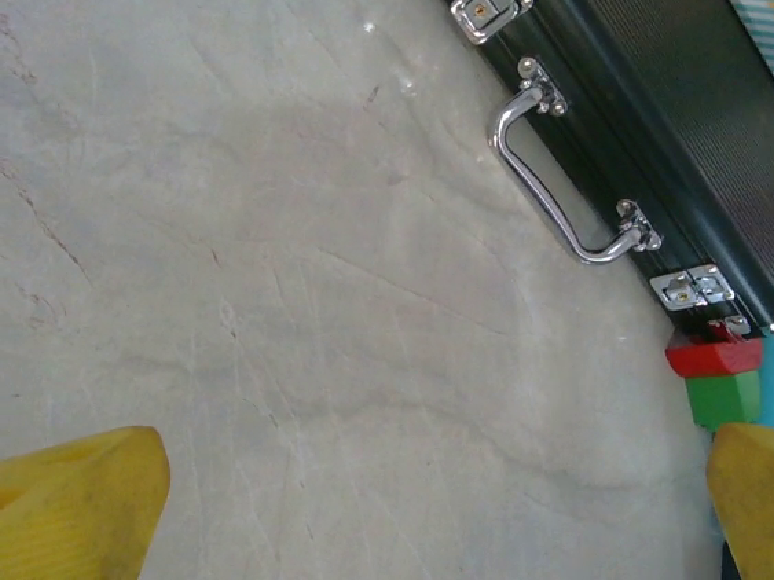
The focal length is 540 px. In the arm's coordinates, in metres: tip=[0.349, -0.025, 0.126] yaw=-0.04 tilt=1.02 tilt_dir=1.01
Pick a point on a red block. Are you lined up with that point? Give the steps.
Red block: at (714, 356)
Going straight down, the gripper lands at: (223, 460)
Gap right in the picture ≈ 0.266 m
Gap up in the picture ≈ 0.057 m
Picture right, in the arm's axes = (cos(yaw), sin(yaw)) = (cos(-0.04), sin(-0.04)) = (0.999, -0.040)
Picture up, in the arm's axes = (-sin(yaw), cos(yaw)) = (0.040, 0.999)
Move = gap right × picture right + gap up × picture up = 0.266 × (0.999, -0.040) + 0.057 × (0.040, 0.999) = (0.268, 0.046) m
Target = tip + move = (0.349, -0.025) + (0.268, 0.046) = (0.617, 0.021) m
Length of the move = √(0.268² + 0.046²) = 0.272 m
Lined up (within 0.02 m)? 0.272 ≥ 0.02, so no
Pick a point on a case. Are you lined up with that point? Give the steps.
Case: at (646, 85)
Going straight down, the gripper lands at: (223, 460)
Gap right in the picture ≈ 0.161 m
Gap up in the picture ≈ 0.175 m
Picture right, in the arm's axes = (cos(yaw), sin(yaw)) = (cos(-0.04), sin(-0.04)) = (0.999, -0.040)
Picture up, in the arm's axes = (-sin(yaw), cos(yaw)) = (0.040, 0.999)
Move = gap right × picture right + gap up × picture up = 0.161 × (0.999, -0.040) + 0.175 × (0.040, 0.999) = (0.168, 0.168) m
Target = tip + move = (0.349, -0.025) + (0.168, 0.168) = (0.517, 0.143) m
Length of the move = √(0.168² + 0.168²) = 0.238 m
Lined up (within 0.02 m)? 0.238 ≥ 0.02, so no
